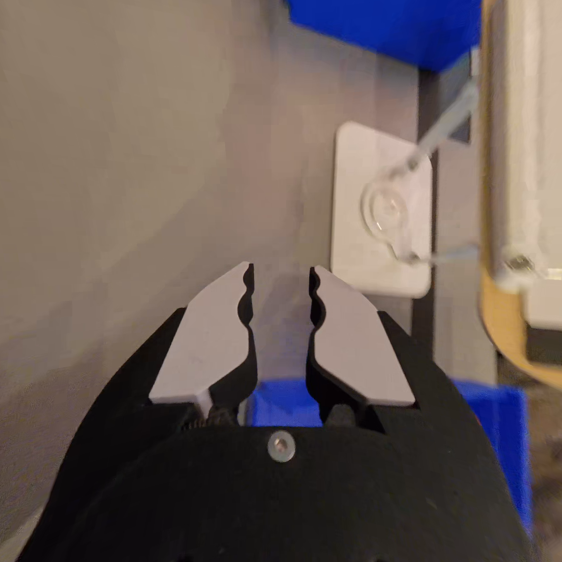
Prompt: What's the z-distance of the table at column 152, row 152 from the camera?
Response: The camera is separated from the table at column 152, row 152 by 244 mm.

Prompt: Can you tell how far the point at column 367, row 334 is from the camera?
Response: The distance from the camera to the point at column 367, row 334 is 83 mm.

Prompt: the point at column 414, row 54 further from lens than the point at column 478, row 191
Reply YES or NO.
Response: NO

Prompt: I want the one farther from the camera, the point at column 439, row 329 or the point at column 14, row 416.
Response: Measured from the camera, the farther of the point at column 439, row 329 and the point at column 14, row 416 is the point at column 439, row 329.

Prompt: If I drew a straight line from the table at column 152, row 152 to the point at column 478, row 191, how long would it be?
Response: The table at column 152, row 152 and the point at column 478, row 191 sit about 502 mm from each other.

Prompt: Which lies at a shorter distance from the camera: the point at column 16, row 114 or the point at column 446, row 475?
Response: Comparing how far the point at column 16, row 114 and the point at column 446, row 475 are from the camera, the nearer is the point at column 446, row 475.

Prompt: Give me the direct distance from the point at column 14, row 416 to the point at column 414, row 54.
Response: Straight-line distance, the point at column 14, row 416 to the point at column 414, row 54: 635 mm.

